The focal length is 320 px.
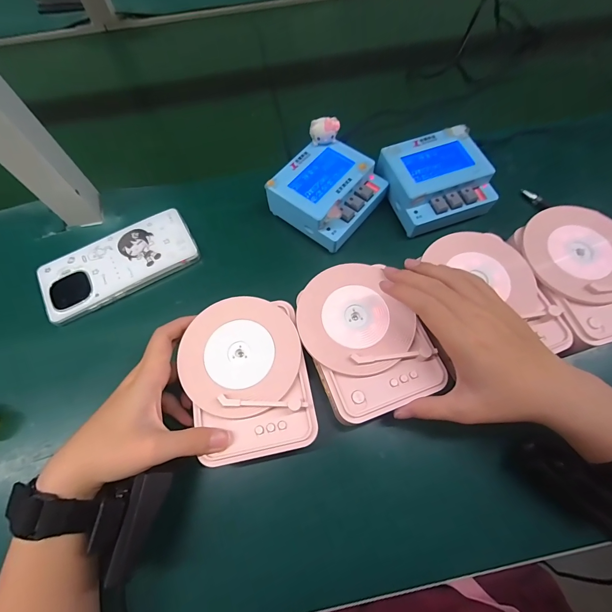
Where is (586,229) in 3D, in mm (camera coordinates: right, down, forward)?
(266, -73, 301)

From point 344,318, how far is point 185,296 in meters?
0.180

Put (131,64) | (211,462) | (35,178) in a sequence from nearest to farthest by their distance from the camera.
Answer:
(211,462)
(35,178)
(131,64)

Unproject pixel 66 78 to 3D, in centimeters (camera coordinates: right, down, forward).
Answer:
(-43.4, -41.4, 57.8)

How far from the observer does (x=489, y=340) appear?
0.228 metres

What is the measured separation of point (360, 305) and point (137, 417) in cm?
19.5

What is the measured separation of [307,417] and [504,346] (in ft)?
0.507

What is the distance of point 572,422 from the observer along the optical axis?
0.699 feet

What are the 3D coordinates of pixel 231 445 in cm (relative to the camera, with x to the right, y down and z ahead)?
(-5.8, 10.9, 24.8)

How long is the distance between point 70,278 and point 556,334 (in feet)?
1.567

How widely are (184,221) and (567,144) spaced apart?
696mm

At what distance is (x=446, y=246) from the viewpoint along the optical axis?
1.012 ft

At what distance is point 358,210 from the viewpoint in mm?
342

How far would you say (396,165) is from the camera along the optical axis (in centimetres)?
34.6

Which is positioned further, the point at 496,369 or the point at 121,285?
the point at 121,285

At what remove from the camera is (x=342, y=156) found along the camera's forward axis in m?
0.355

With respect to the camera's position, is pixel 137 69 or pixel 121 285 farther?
pixel 137 69

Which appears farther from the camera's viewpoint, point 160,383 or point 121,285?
point 121,285

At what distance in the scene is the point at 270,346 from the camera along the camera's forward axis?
0.271m

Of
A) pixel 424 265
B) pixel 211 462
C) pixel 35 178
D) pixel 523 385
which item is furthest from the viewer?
pixel 35 178

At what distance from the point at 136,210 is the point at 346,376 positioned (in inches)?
12.50

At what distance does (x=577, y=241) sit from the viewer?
0.981ft

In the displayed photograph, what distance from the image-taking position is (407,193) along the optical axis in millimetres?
334
